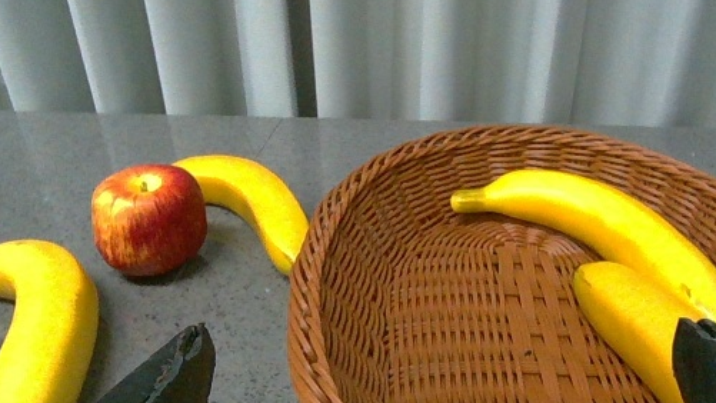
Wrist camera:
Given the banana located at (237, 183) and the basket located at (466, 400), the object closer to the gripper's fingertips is the basket.
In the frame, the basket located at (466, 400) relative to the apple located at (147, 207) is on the right.
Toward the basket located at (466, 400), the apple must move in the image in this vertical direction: down.
